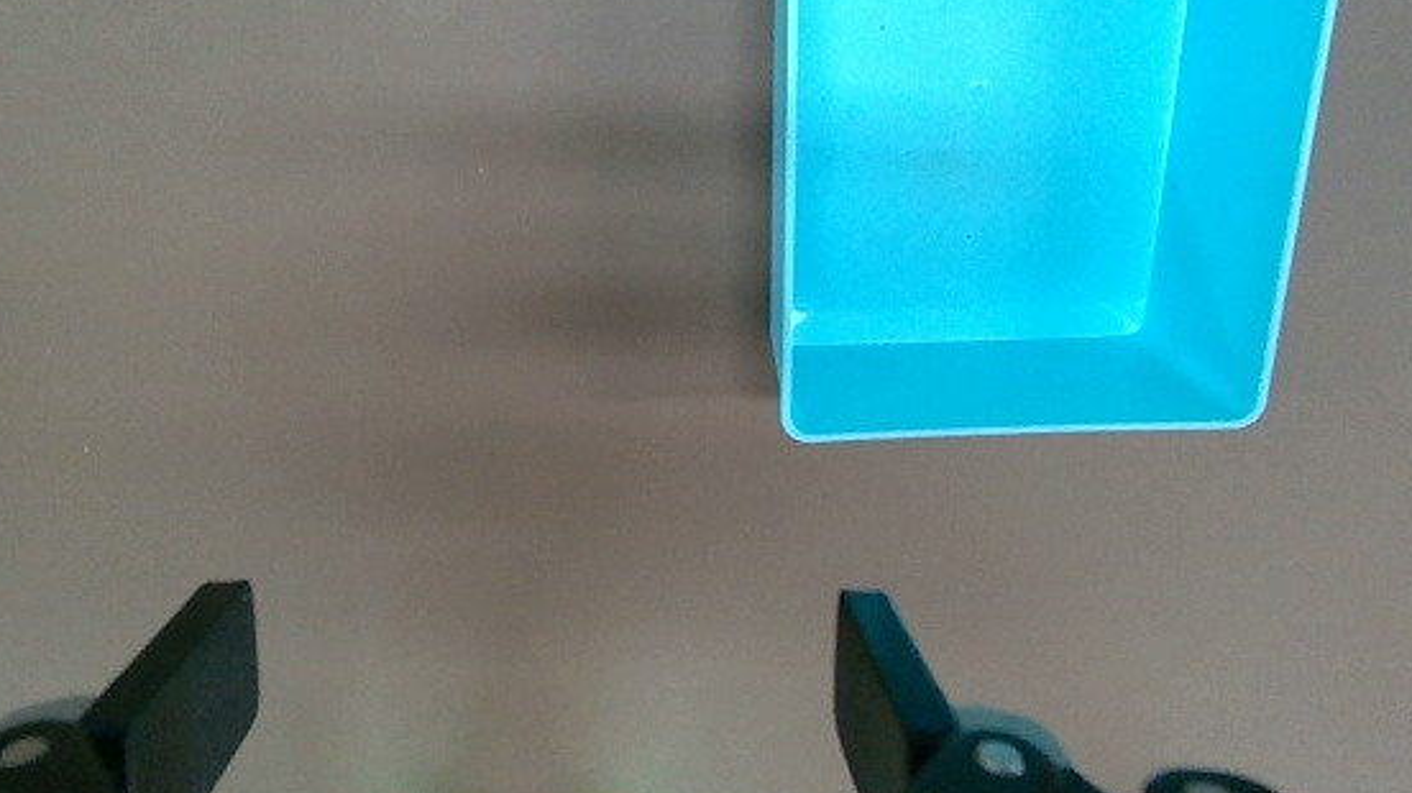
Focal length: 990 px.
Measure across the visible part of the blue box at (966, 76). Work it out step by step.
Physical size: about 24.4 cm
Edge pixels: (776, 76), (1321, 76)
Apparent size = 1321 - 776 = 545 px
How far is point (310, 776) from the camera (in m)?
0.676
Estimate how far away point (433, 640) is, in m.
0.643
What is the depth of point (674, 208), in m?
0.557
